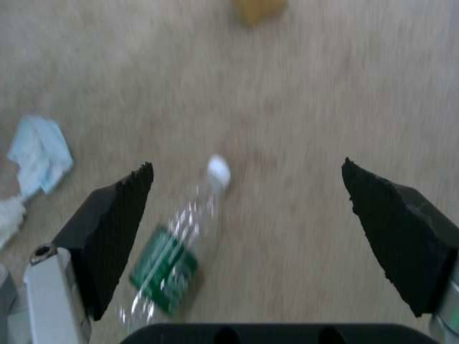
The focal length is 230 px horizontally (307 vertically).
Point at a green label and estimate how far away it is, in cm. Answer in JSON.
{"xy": [166, 266], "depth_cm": 23.8}
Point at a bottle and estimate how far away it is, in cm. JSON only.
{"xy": [176, 251], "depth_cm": 24.3}
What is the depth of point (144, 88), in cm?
40.9
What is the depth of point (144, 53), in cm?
44.1
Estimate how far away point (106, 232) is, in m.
0.081
